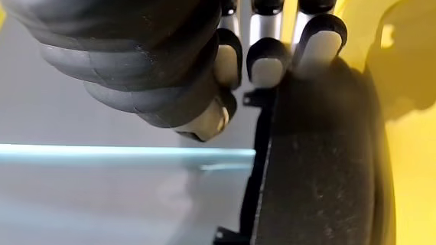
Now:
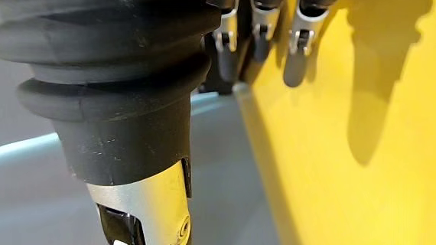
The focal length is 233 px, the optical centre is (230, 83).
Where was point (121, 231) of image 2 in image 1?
moved
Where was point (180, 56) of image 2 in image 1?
on the gripper
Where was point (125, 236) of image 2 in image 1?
moved
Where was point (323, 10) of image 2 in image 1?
on the gripper
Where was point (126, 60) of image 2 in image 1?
on the gripper
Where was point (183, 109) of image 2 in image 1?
on the gripper
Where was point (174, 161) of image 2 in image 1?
on the gripper
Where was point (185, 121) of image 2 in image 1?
on the gripper
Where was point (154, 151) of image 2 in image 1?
on the gripper
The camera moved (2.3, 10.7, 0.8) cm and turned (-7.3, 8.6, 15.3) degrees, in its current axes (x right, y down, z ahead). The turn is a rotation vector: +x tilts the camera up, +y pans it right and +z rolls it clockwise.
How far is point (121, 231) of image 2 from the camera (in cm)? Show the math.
In image 1: it moved, so can't triangulate
Depth by eye ≈ 8.4 cm
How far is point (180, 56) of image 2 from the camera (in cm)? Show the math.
In image 1: it moves with the camera, so can't triangulate
Depth by eye ≈ 6.7 cm
